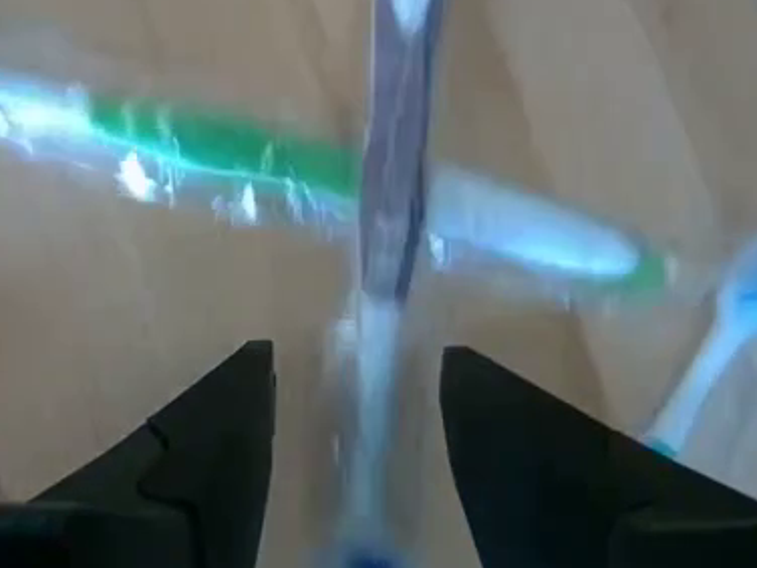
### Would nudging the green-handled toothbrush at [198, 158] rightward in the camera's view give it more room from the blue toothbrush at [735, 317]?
no

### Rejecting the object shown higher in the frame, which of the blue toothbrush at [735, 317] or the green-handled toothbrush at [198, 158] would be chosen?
the blue toothbrush

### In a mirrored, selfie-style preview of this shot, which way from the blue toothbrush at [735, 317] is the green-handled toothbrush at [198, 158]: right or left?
right

